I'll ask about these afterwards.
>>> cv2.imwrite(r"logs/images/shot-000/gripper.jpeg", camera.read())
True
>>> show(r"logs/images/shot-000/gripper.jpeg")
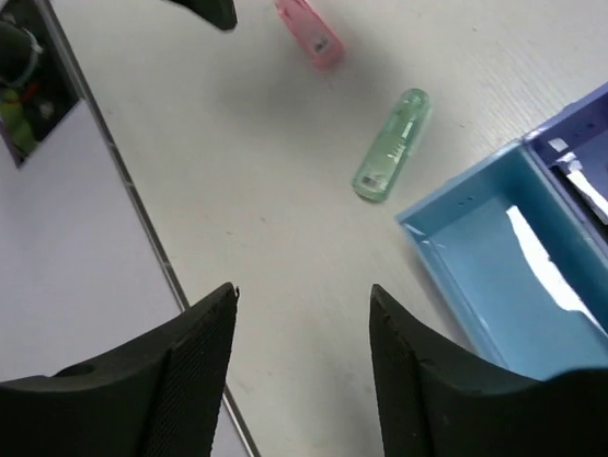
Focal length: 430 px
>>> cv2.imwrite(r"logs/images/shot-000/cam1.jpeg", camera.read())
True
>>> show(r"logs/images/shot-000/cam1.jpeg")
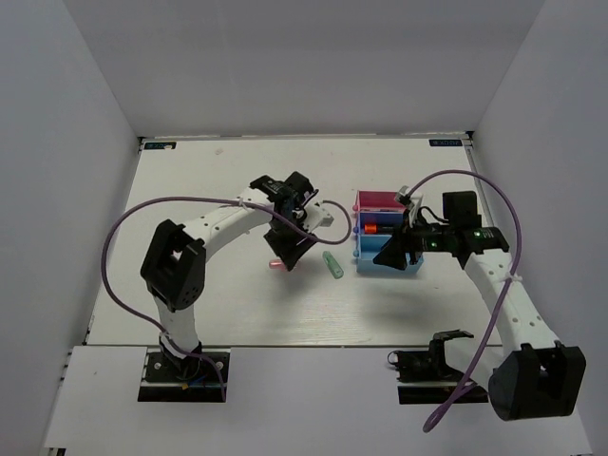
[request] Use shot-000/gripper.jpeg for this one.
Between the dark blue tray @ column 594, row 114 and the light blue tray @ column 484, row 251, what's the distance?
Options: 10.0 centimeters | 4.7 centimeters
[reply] 10.0 centimeters
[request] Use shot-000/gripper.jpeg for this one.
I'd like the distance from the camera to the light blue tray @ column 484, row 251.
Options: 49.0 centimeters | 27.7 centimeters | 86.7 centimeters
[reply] 27.7 centimeters
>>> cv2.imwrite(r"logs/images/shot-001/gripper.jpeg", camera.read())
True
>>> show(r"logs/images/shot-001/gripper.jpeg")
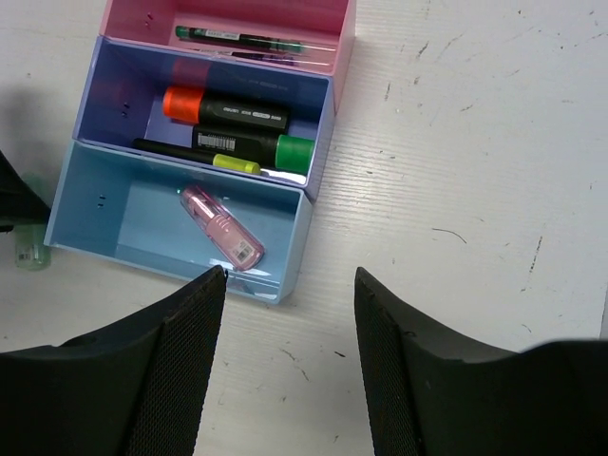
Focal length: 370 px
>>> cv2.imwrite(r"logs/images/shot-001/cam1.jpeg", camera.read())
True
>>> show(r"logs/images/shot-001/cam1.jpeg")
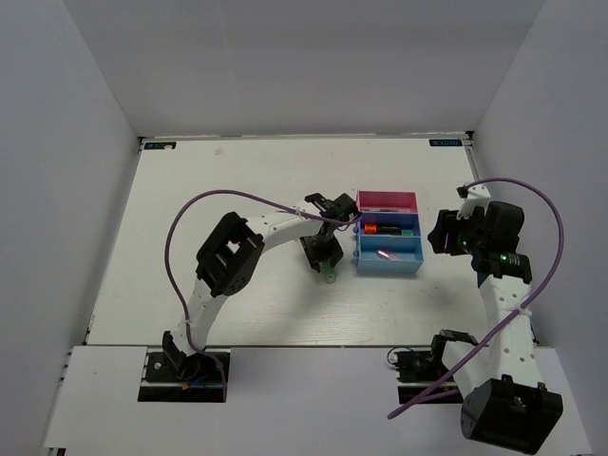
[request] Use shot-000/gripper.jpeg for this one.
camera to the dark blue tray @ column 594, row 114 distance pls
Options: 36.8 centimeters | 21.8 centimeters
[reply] 21.8 centimeters
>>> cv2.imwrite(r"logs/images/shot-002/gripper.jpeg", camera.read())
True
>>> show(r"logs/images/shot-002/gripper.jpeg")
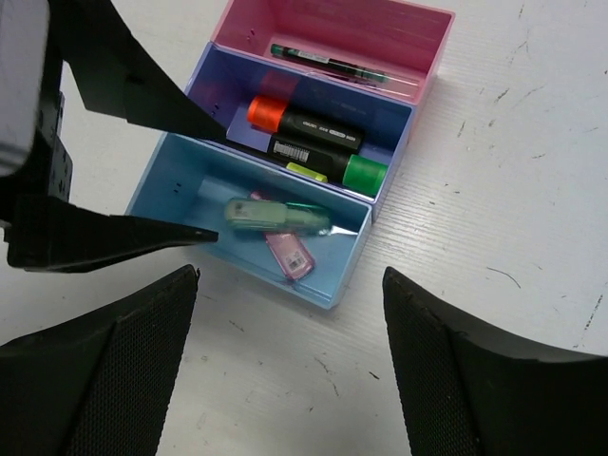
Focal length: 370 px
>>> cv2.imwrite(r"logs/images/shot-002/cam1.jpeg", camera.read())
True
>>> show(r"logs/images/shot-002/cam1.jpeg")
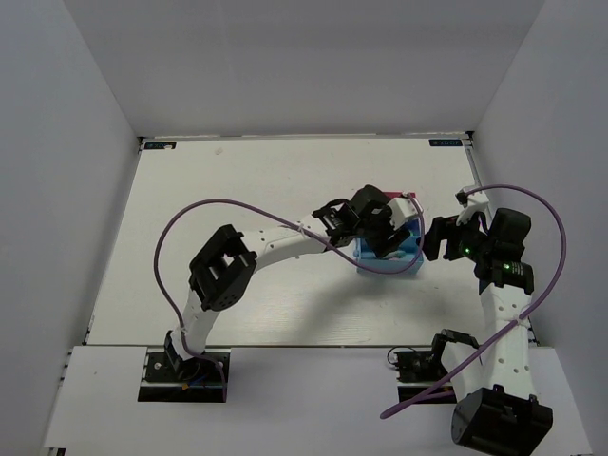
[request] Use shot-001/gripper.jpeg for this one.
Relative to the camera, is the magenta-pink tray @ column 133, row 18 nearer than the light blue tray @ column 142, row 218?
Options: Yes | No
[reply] Yes
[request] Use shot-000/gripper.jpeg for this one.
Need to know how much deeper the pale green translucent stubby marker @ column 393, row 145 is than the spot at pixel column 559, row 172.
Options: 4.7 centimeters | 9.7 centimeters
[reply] 4.7 centimeters
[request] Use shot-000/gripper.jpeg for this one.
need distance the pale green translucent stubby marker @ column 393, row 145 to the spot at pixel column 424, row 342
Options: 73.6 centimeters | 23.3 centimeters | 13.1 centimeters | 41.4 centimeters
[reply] 23.3 centimeters
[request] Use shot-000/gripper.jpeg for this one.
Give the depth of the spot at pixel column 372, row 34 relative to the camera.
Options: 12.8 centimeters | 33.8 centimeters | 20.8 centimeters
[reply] 33.8 centimeters
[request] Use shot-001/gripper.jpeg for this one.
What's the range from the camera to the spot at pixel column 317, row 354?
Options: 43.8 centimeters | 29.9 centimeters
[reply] 29.9 centimeters
